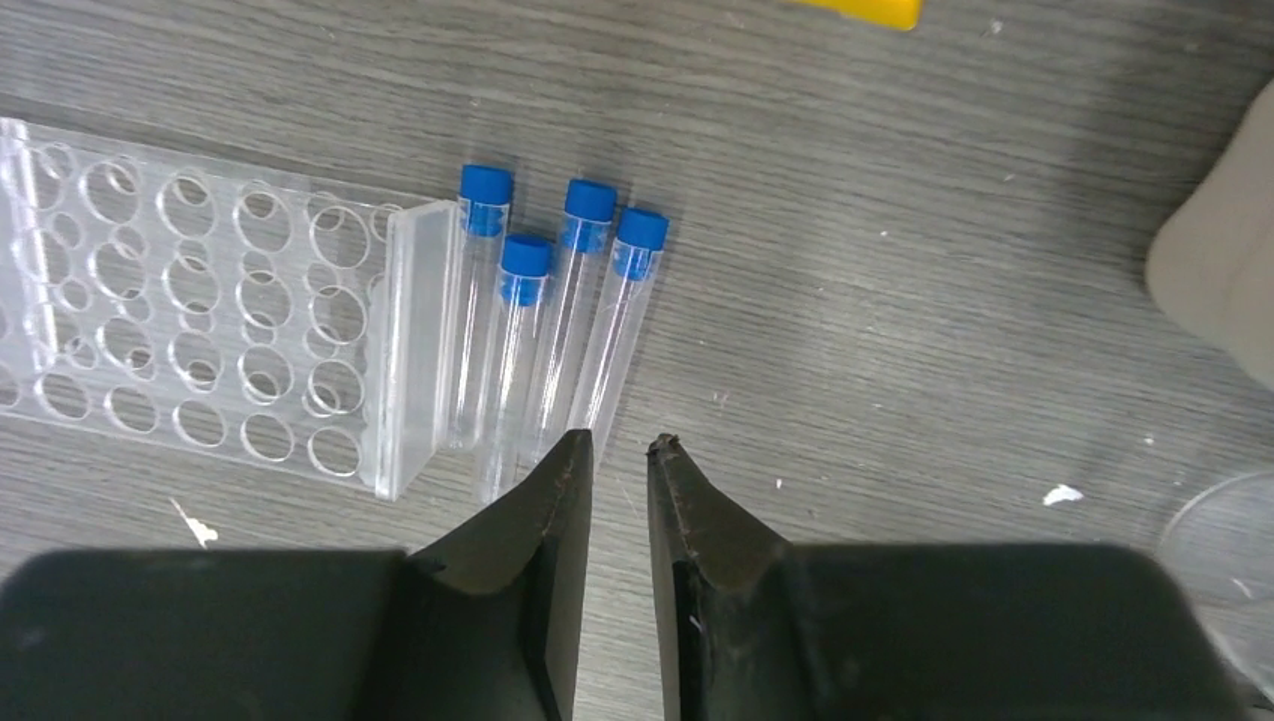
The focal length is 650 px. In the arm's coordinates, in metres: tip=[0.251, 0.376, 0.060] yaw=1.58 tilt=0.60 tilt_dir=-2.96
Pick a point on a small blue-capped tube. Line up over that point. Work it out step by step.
Small blue-capped tube: pixel (643, 226)
Going straight down, the gripper lands at: (634, 388)
Gap right in the picture ≈ 0.003 m
Gap up in the picture ≈ 0.048 m
Picture right, in the arm's axes = (cos(yaw), sin(yaw)) = (cos(1.58), sin(1.58)) = (-0.009, 1.000)
Picture up, in the arm's axes = (-sin(yaw), cos(yaw)) = (-1.000, -0.009)
Move = gap right * picture right + gap up * picture up = 0.003 * (-0.009, 1.000) + 0.048 * (-1.000, -0.009) = (-0.048, 0.003) m
New position = tip + move = (0.251, 0.376) + (-0.048, 0.003) = (0.203, 0.379) m
Length of the move = sqrt((-0.048)^2 + 0.003^2) = 0.048 m
Lined up already (within 0.02 m)? 0.048 >= 0.02, so no
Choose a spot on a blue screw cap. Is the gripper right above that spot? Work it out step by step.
Blue screw cap: pixel (484, 181)
Going straight down, the gripper lands at: (634, 388)
Gap right in the picture ≈ -0.037 m
Gap up in the picture ≈ 0.059 m
Picture right, in the arm's axes = (cos(yaw), sin(yaw)) = (cos(1.58), sin(1.58)) = (-0.009, 1.000)
Picture up, in the arm's axes = (-sin(yaw), cos(yaw)) = (-1.000, -0.009)
Move = gap right * picture right + gap up * picture up = -0.037 * (-0.009, 1.000) + 0.059 * (-1.000, -0.009) = (-0.059, -0.038) m
New position = tip + move = (0.251, 0.376) + (-0.059, -0.038) = (0.192, 0.338) m
Length of the move = sqrt((-0.059)^2 + (-0.038)^2) = 0.070 m
Lined up (within 0.02 m)? 0.070 >= 0.02, so no
